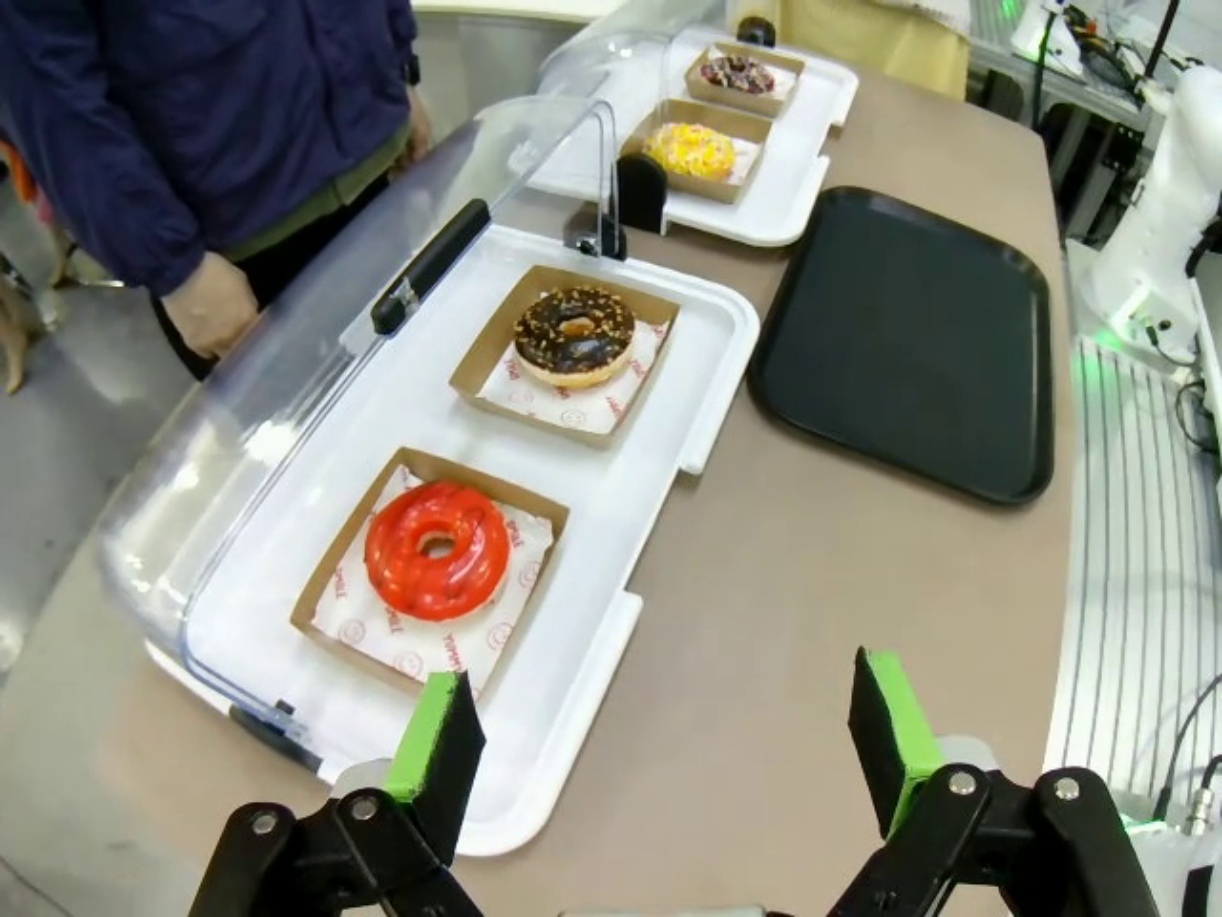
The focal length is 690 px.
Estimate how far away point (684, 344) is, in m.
0.55
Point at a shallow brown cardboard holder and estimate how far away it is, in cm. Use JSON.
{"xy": [426, 467], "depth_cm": 46.0}
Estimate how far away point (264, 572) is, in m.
0.44
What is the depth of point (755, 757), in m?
0.38
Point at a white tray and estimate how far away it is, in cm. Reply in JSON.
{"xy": [545, 692], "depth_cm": 39.7}
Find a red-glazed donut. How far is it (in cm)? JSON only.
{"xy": [426, 587], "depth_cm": 39.9}
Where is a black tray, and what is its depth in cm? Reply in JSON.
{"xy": [902, 352], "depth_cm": 55.6}
